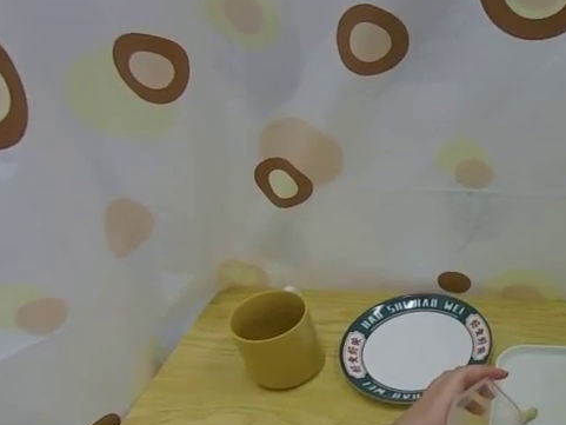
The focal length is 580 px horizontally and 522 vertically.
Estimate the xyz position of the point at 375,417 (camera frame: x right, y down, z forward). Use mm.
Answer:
(93, 239, 609)

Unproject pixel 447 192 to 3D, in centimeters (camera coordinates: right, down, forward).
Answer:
(17.8, -2.6, 63.0)

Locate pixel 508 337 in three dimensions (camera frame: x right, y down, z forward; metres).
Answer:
(0.262, 0.167, 0.654)

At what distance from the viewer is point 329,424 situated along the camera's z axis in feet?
2.028

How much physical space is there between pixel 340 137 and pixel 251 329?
243 millimetres

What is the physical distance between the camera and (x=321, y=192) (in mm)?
698

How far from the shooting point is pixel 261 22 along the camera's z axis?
1.863 ft

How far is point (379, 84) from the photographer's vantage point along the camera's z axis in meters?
0.575

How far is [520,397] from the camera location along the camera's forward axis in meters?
0.565

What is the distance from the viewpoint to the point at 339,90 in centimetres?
59.5

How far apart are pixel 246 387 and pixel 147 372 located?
12.6cm

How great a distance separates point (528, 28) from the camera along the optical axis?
0.483 m

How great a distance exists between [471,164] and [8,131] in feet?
1.321

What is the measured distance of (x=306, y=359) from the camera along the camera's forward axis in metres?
0.659

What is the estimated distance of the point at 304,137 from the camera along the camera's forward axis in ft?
2.142

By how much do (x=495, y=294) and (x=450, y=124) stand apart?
0.277m
